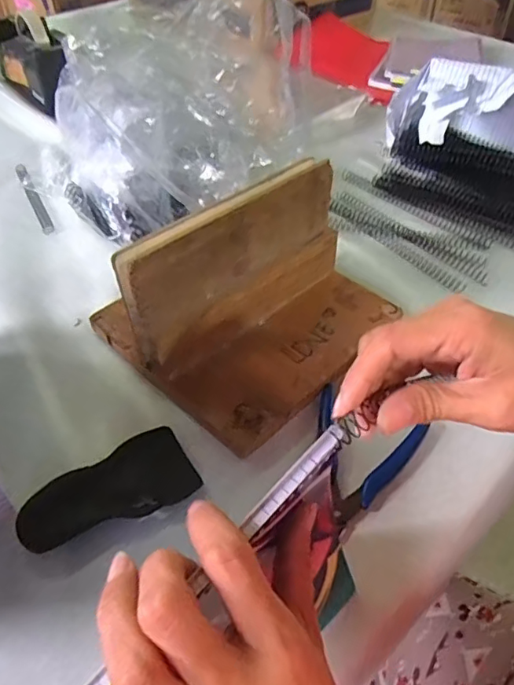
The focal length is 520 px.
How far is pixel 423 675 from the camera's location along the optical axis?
44.0 centimetres

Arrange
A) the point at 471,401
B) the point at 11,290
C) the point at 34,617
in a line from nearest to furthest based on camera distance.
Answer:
the point at 471,401, the point at 34,617, the point at 11,290

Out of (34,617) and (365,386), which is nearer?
(365,386)

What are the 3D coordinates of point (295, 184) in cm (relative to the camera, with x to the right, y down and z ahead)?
(3.2, -13.0, 42.8)

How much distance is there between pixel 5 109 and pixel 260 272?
552mm

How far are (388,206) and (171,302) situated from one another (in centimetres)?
34.4

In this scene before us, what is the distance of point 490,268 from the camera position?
0.539 metres

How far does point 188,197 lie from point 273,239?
0.096 m

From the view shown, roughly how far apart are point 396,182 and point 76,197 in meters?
0.375

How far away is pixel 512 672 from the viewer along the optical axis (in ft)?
1.379

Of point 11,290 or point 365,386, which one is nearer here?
point 365,386

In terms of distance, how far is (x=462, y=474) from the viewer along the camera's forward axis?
1.217 feet

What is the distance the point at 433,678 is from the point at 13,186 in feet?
2.241

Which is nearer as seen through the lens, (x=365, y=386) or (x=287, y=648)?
(x=287, y=648)

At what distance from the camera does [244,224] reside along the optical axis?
16.34 inches

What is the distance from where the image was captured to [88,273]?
0.533m

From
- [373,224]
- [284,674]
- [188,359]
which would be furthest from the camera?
[373,224]

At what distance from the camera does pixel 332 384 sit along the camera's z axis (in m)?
0.426

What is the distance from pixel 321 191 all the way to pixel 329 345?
0.440 ft

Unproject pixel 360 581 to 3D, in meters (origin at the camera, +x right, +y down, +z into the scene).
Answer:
(0.066, 0.153, 0.333)

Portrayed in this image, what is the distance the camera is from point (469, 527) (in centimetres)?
35.8

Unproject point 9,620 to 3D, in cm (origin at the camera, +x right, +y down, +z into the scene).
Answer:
(-15.1, 16.9, 31.8)

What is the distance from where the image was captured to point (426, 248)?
1.829 feet
